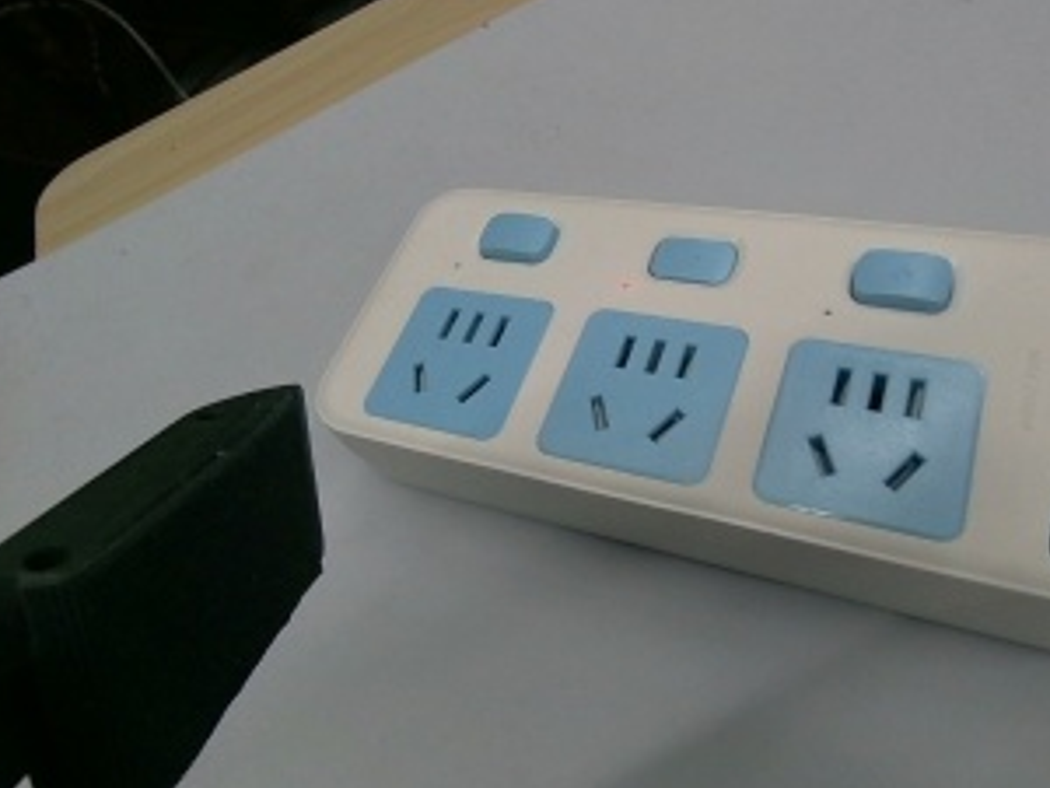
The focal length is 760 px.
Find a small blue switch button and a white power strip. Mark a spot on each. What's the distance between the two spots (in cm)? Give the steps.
Small blue switch button: pixel (901, 278), depth ≈ 14.2 cm
White power strip: pixel (761, 394), depth ≈ 14.0 cm
Difference across the image ≈ 3.4 cm
Depth difference = 14.2 − 14.0 = 0.2 cm
Distance = √(difference across the image² + depth difference²) = √(3.4² + 0.2²) = 3.4 cm
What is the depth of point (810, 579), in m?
0.141
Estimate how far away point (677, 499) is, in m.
0.134
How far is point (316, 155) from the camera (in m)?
0.265
